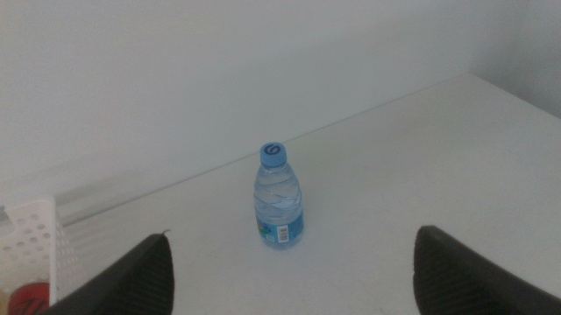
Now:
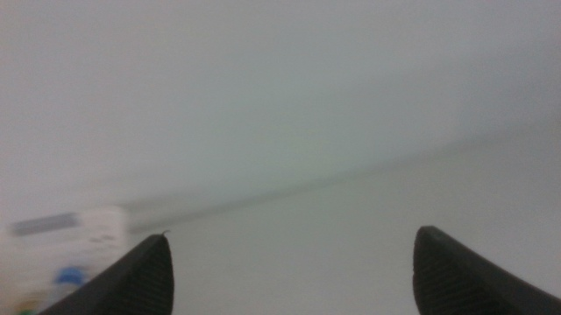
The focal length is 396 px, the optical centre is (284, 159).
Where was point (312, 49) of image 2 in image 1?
[215, 20]
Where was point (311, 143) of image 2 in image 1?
[229, 113]
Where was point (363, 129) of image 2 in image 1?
[277, 95]
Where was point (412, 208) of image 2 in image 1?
[330, 164]
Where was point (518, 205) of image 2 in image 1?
[421, 148]
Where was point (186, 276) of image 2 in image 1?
hidden
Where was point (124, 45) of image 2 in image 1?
[15, 32]
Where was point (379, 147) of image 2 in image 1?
[295, 111]
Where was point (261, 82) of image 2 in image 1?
[168, 57]
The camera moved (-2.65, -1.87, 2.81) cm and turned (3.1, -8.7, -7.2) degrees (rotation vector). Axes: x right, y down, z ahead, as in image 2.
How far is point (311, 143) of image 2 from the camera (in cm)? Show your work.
In image 1: (229, 113)
Lens distortion: small
Without the rotation = (229, 113) rotated by (-3.1, 8.7, 7.2) degrees = (294, 132)
Disparity in x = 294 − 311 = -17 px
Pixels from centre = 294 − 284 = 10 px
Depth = (focal length × move right − pixels from centre × move ahead) / disparity = (396 × (-2.65) − 10 × 2.81) / (-17) = (-1049.4 − 28.1) / (-17) = -1077.5 / (-17) = 63.4 cm
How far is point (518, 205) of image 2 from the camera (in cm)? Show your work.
In image 1: (421, 148)
Lens distortion: small
Without the rotation = (421, 148) rotated by (-3.1, 8.7, 7.2) degrees = (492, 192)
Disparity in x = 492 − 518 = -26 px
Pixels from centre = 492 − 284 = 208 px
Depth = (focal length × move right − pixels from centre × move ahead) / disparity = (396 × (-2.65) − 208 × 2.81) / (-26) = (-1049.4 − 584.48) / (-26) = -1633.88 / (-26) = 62.8 cm
